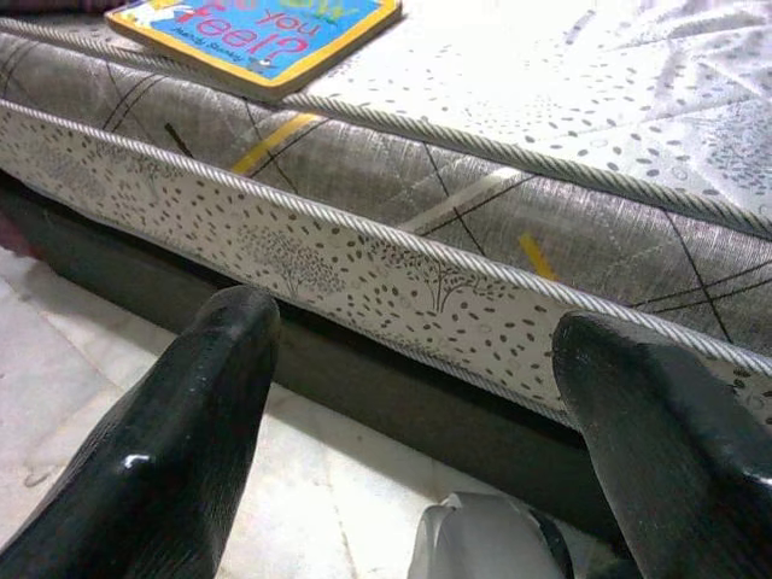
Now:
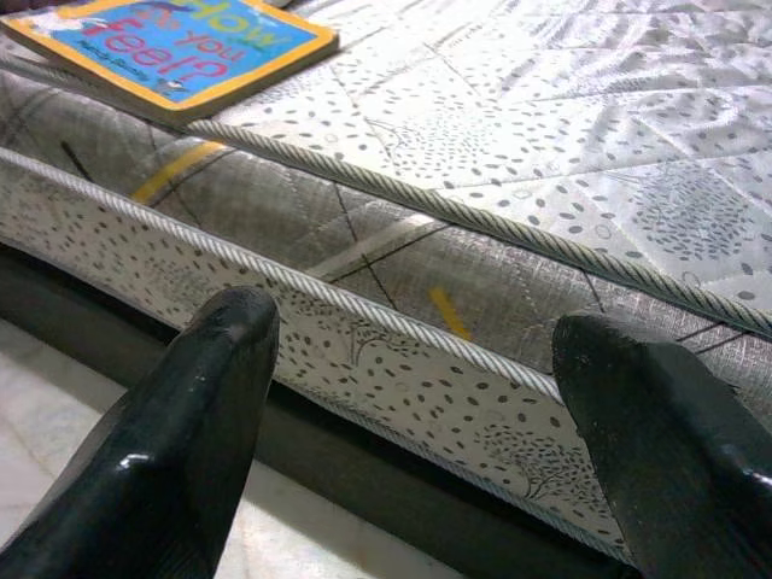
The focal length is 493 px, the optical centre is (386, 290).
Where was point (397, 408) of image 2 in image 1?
[478, 349]
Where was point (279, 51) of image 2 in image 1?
[350, 22]
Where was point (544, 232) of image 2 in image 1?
[626, 176]
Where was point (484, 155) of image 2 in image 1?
[558, 108]
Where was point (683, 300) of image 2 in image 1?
[761, 231]
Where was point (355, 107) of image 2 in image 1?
[429, 72]
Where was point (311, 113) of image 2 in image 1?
[390, 81]
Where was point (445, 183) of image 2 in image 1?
[526, 138]
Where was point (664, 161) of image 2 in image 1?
[734, 102]
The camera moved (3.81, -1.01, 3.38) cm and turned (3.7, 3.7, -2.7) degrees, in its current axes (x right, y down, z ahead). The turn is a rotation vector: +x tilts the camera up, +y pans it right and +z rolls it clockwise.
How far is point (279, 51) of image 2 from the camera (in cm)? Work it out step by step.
Match in image 1: (350, 22)
Lens distortion: small
Corrected for the turn = (350, 22) rotated by (-3.7, -3.7, 2.7) degrees = (331, 58)
Parallax in x = 331 - 279 = 52 px
Pixels from centre = 331 - 386 = -55 px
Depth = (focal length · move right - pixels from centre · move ahead) / parallax = (493 · 3.81 - (-55) · 3.38) / 52 = (1878.33 - (-185.9)) / 52 = 2064.23 / 52 = 39.7 cm
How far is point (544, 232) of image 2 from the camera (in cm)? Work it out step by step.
Match in image 1: (626, 176)
Lens distortion: small
Corrected for the turn = (626, 176) rotated by (-3.7, -3.7, 2.7) degrees = (589, 222)
Parallax in x = 589 - 544 = 45 px
Pixels from centre = 589 - 386 = 203 px
Depth = (focal length · move right - pixels from centre · move ahead) / parallax = (493 · 3.81 - 203 · 3.38) / 45 = (1878.33 - 686.14) / 45 = 1192.19 / 45 = 26.5 cm
